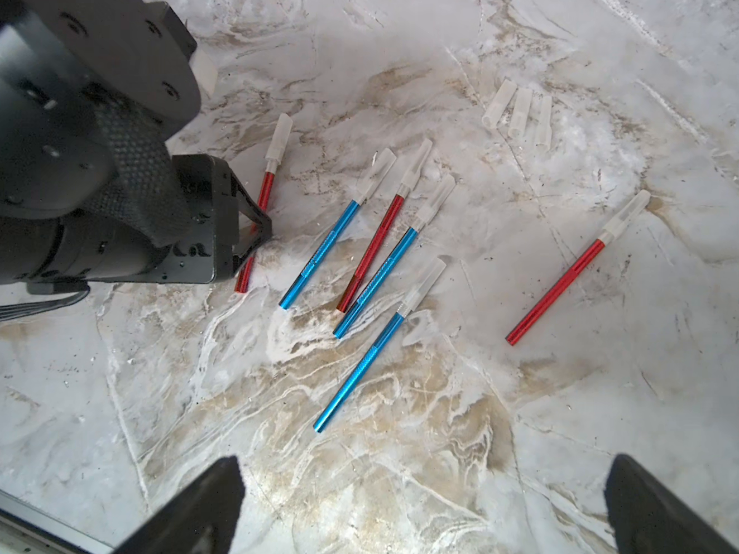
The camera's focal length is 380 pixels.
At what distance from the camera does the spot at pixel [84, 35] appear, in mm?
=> The camera is 107 mm from the spot at pixel [84, 35].
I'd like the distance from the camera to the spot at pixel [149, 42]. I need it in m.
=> 0.130 m from the camera.
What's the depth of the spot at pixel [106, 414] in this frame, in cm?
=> It's 32.4 cm away.
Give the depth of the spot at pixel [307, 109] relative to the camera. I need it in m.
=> About 0.338 m.
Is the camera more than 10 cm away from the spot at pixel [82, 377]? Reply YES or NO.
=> YES
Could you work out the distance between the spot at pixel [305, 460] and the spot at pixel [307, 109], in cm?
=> 26.5 cm
